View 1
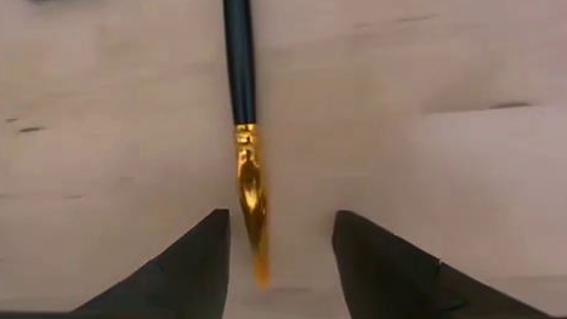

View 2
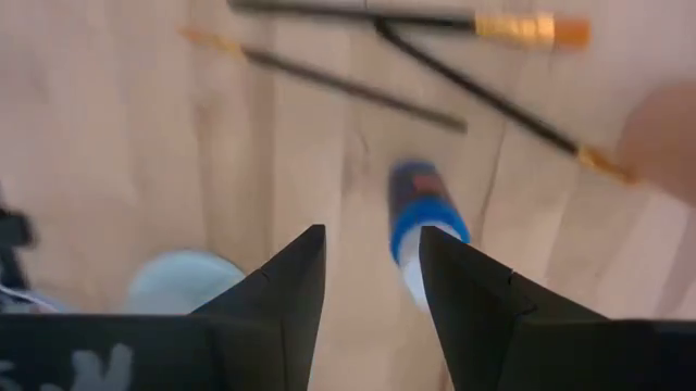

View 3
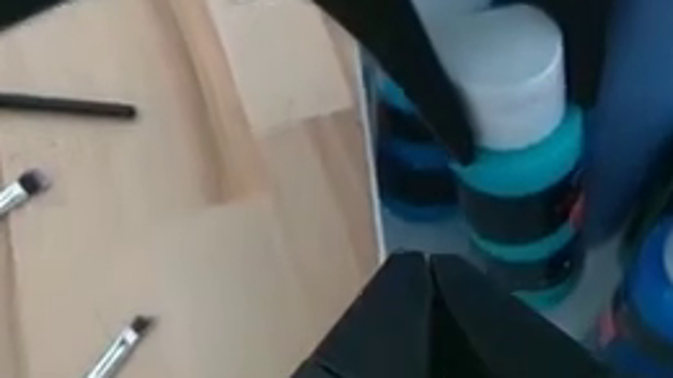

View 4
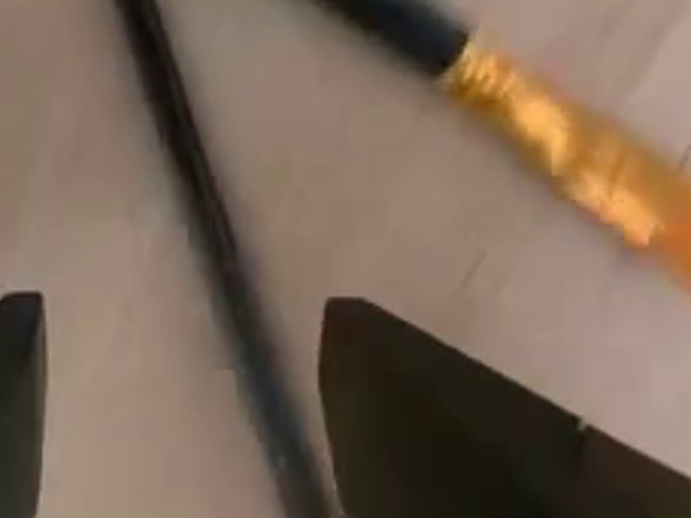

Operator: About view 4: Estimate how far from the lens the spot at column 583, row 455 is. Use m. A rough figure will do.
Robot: 0.08 meters
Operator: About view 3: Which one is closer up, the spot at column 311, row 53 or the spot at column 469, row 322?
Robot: the spot at column 469, row 322
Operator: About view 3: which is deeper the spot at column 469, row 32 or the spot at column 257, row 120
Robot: the spot at column 257, row 120
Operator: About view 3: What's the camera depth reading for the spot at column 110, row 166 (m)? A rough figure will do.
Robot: 0.31 meters
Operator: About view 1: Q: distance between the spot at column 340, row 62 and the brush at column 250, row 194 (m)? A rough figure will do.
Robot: 0.04 meters
